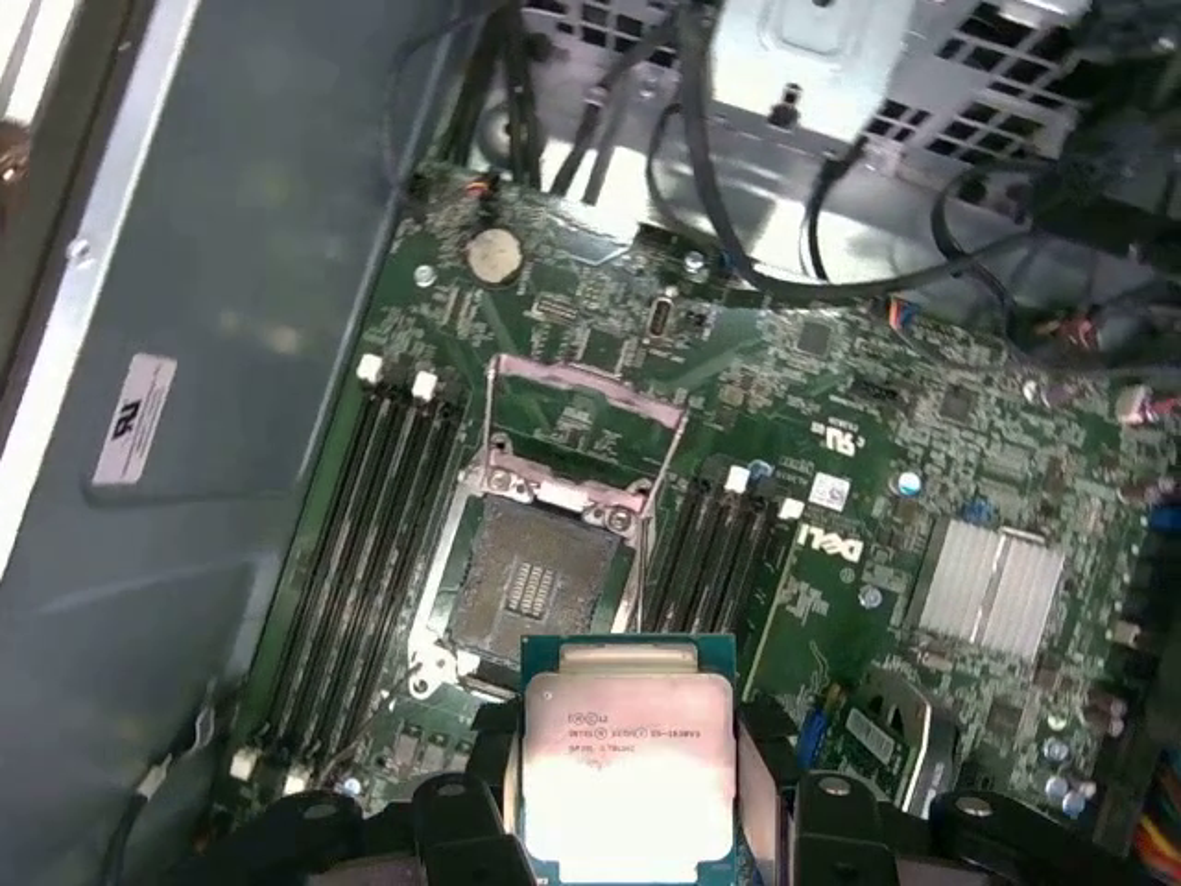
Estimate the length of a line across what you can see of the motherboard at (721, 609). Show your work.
Actual span ≈ 31.6 cm
Endpoints: (313, 480), (1117, 735)
Apparent span = √((1117 − 313)² + (735 − 480)²) = 843 px
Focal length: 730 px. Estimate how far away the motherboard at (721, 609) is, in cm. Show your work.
Depth = focal length × actual span / apparent span = 730 × 31.6 / 843 = 27.4 cm
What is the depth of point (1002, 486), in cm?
27.3
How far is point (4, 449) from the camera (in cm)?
12.6
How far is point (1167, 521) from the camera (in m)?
0.269
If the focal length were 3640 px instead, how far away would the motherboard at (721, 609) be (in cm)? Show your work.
Depth = focal length × actual span / apparent span = 3640 × 31.6 / 843 = 136.4 cm
